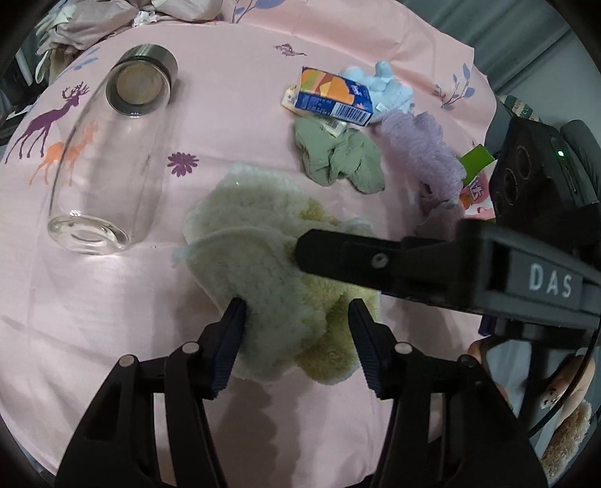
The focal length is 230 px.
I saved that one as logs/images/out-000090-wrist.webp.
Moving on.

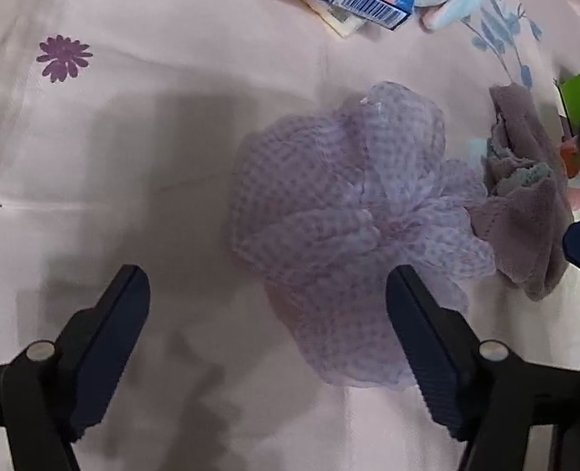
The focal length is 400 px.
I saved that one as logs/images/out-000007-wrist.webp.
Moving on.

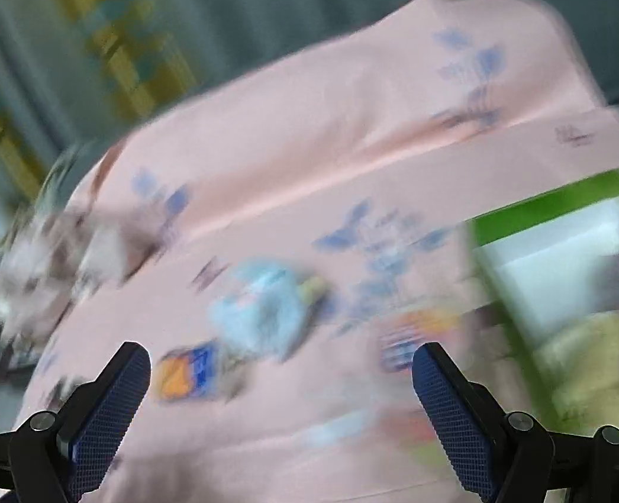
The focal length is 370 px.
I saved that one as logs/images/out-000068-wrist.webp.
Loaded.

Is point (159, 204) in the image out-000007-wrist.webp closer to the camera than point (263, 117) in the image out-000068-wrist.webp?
yes
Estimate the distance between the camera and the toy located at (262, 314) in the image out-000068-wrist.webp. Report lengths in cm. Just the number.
32.2
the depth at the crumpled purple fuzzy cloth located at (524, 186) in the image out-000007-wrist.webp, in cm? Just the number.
19.1
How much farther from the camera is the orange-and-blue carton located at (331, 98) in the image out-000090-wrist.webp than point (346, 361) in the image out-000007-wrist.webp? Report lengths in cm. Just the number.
3.6
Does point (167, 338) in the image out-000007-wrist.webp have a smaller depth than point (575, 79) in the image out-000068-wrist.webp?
yes
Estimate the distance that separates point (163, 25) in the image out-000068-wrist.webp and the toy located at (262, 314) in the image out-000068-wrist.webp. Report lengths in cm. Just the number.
91.4
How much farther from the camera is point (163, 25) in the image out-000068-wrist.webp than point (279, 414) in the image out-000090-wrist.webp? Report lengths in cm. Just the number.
69.4
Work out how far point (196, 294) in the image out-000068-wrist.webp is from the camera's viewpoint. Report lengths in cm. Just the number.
49.0
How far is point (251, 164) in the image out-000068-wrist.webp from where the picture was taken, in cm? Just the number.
58.8
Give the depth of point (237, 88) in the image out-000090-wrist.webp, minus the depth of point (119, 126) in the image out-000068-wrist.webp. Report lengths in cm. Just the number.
-76.1
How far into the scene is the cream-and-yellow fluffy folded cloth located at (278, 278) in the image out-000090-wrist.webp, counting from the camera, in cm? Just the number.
10.8
